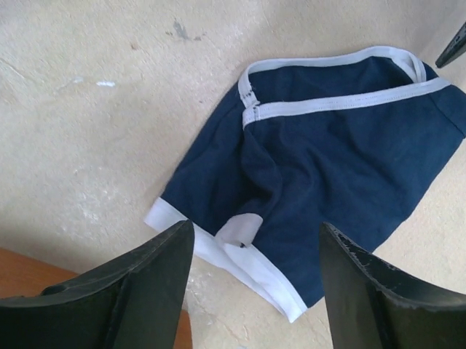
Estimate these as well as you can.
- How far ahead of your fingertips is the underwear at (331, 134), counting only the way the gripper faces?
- Approx. 9.0 cm
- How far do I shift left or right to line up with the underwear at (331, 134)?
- Right: 5.0 cm
